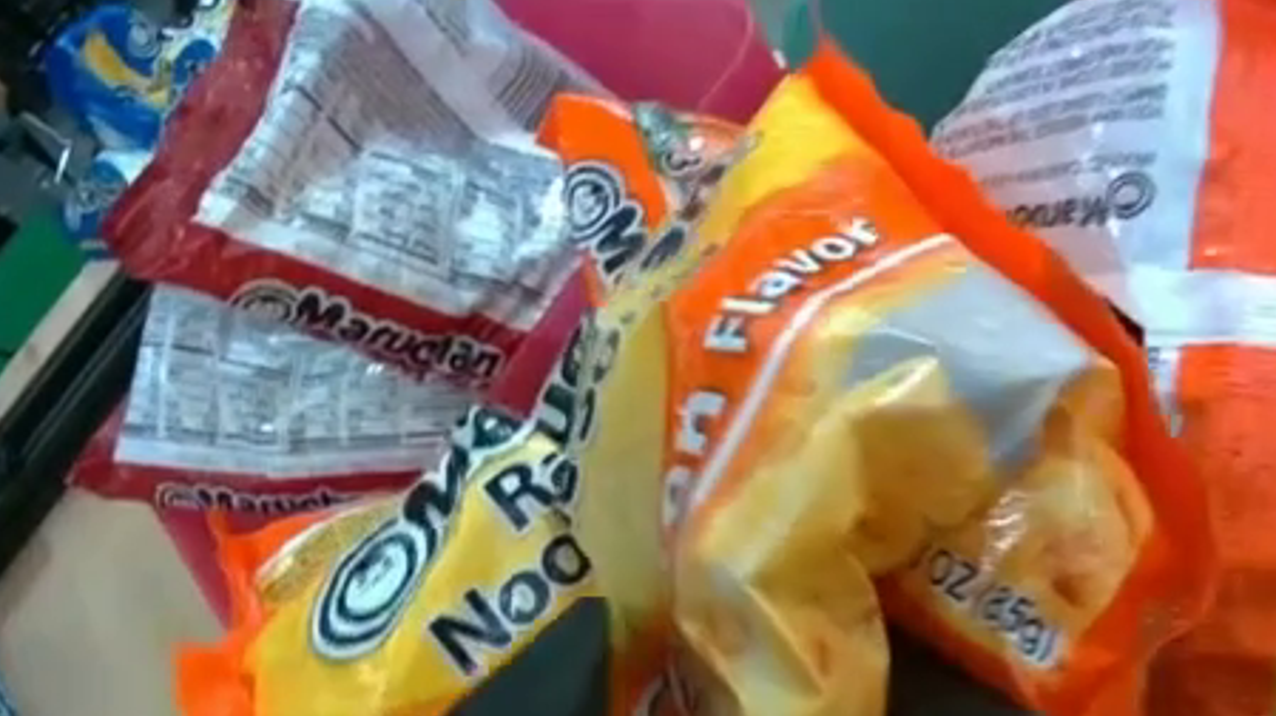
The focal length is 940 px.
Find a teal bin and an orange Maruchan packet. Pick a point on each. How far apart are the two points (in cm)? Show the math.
Teal bin: pixel (916, 29), depth ≈ 17.8 cm
Orange Maruchan packet: pixel (890, 376), depth ≈ 7.9 cm
Gap in the image plane ≈ 8.5 cm
Depth gap = 17.8 - 7.9 = 9.9 cm
Total distance = √(gap in the image plane² + depth gap²) = √(8.5² + 9.9²) = 13.0 cm
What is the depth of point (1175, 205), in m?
0.102
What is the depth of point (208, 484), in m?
0.248
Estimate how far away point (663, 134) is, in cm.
18.3
